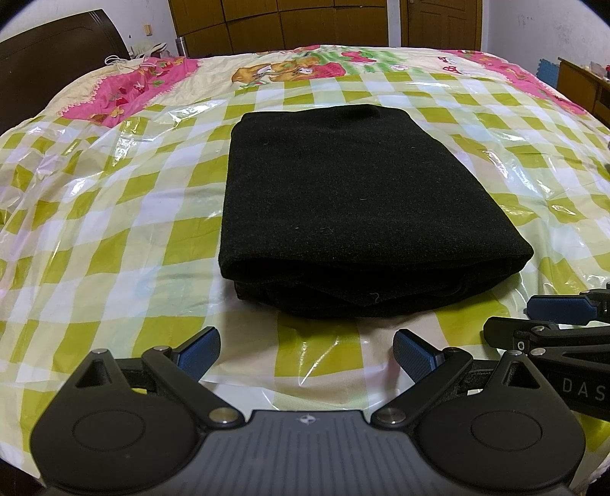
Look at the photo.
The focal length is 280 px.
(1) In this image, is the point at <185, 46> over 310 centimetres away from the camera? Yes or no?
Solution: No
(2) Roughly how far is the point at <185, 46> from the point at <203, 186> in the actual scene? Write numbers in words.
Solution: One hundred seventy-two centimetres
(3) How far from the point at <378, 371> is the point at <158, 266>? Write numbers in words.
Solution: Twenty-one centimetres
